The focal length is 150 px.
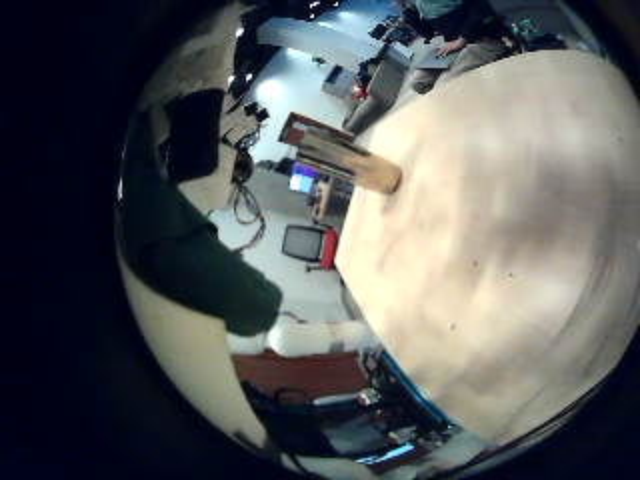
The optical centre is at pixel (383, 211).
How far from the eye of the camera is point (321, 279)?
2.160 m

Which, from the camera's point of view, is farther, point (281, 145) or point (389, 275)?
point (281, 145)

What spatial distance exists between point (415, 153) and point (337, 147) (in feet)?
0.707

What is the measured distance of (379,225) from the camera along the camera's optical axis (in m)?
0.470

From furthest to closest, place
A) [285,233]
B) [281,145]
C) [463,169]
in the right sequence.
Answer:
[281,145] → [285,233] → [463,169]

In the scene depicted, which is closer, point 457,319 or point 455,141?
point 457,319

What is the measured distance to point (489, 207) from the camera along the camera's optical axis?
0.208m

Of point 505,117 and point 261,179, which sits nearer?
point 505,117

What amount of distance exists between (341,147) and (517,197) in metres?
0.367

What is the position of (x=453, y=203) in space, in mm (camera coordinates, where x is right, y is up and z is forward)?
(131, 16, 269)

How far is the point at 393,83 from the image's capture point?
2114 mm

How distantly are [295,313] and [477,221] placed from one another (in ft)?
7.432

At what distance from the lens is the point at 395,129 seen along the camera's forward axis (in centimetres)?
55.7

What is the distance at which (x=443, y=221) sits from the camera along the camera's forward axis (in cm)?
27.8

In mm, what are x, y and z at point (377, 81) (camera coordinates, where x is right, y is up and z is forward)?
(-120, 2163, 1985)

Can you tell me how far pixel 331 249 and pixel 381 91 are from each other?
2.524 m

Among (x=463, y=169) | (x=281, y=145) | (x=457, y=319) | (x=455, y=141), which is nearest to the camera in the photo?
(x=457, y=319)

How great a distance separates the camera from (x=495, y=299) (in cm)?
16.1

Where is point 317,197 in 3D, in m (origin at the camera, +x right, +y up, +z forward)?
(-0.804, 0.172, 1.697)

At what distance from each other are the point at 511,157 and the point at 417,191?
8.58 inches

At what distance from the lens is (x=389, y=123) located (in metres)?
0.625

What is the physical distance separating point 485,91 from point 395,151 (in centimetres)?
33.7

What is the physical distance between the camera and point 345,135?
359.0cm
